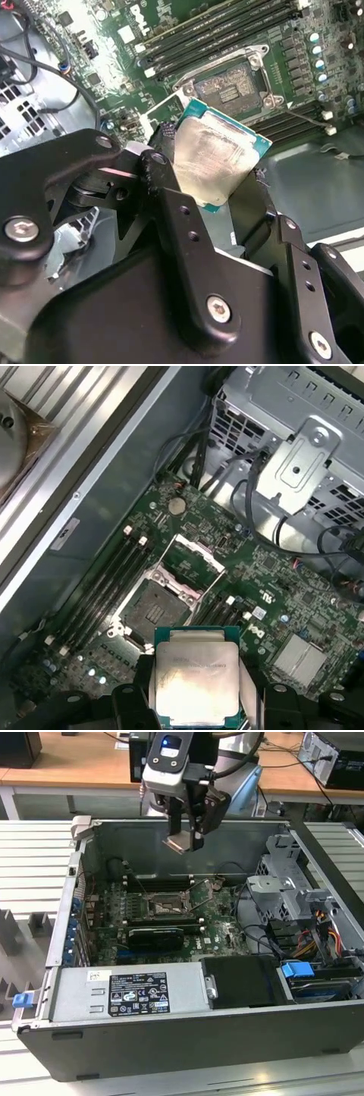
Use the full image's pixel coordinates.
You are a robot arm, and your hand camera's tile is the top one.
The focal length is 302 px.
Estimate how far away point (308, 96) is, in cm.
31.5
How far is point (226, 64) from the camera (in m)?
0.297
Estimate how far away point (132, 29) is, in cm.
28.2
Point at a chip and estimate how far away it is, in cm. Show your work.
Position in the image: (213, 151)
Edges: (174, 138), (243, 178)
Size in the image = √((243 − 174)² + (178 − 138)²) = 80 px
Actual size ≈ 4.0 cm
Depth = focal length × actual size ÷ size in the image = 302 × 4.0 ÷ 80 = 15.1 cm
